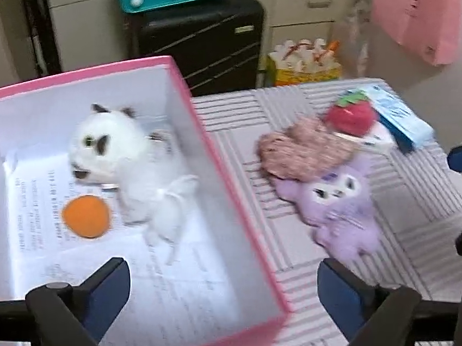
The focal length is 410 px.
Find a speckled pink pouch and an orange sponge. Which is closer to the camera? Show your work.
Speckled pink pouch: pixel (297, 156), depth ≈ 39.5 cm
Orange sponge: pixel (87, 217), depth ≈ 35.3 cm
Comparison: 35.3 < 39.5
Closer: orange sponge
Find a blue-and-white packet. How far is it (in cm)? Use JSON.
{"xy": [400, 115], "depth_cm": 48.2}
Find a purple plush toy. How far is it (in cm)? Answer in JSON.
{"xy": [340, 200], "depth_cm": 37.2}
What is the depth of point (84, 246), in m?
0.360
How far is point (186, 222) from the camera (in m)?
0.384
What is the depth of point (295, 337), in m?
0.320
